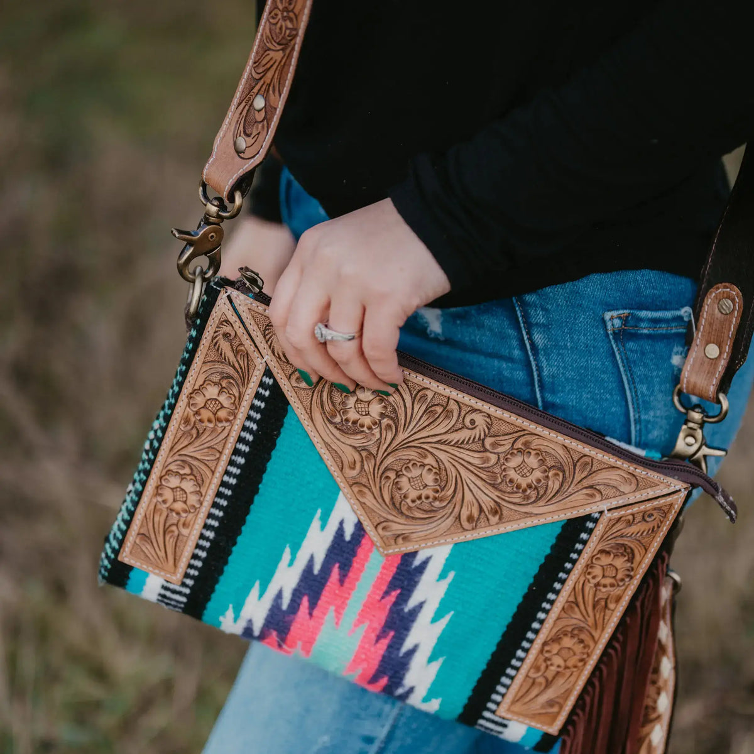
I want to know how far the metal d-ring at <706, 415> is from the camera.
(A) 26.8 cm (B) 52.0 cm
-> (B) 52.0 cm
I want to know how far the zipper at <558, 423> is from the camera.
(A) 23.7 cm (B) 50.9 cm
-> (B) 50.9 cm
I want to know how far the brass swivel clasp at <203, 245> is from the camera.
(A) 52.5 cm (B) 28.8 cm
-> (A) 52.5 cm
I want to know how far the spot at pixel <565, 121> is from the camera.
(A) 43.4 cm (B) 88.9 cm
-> (A) 43.4 cm
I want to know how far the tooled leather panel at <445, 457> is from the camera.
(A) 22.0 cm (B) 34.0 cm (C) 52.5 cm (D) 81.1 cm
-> (C) 52.5 cm
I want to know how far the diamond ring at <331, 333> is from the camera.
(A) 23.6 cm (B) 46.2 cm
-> (B) 46.2 cm
